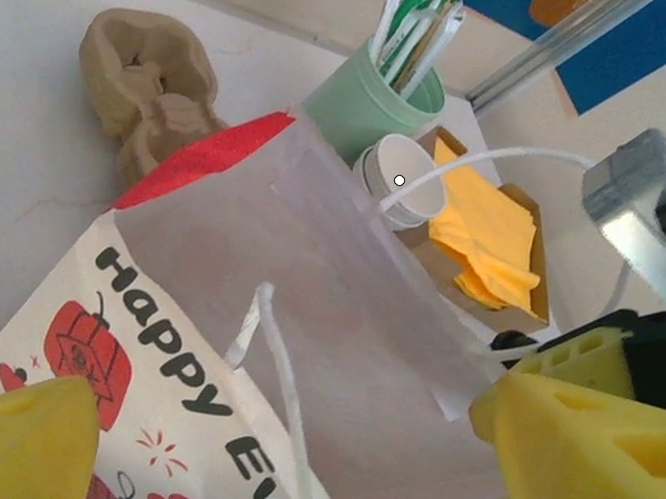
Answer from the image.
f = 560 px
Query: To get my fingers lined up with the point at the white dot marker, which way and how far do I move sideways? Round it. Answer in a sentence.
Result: The horizontal offset in the image from the tool tip to the point at the white dot marker is 0.10m to the right.
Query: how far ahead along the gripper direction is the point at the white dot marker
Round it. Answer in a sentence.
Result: The point at the white dot marker lies ahead of the gripper tips, along the gripper axis, by 0.39m.
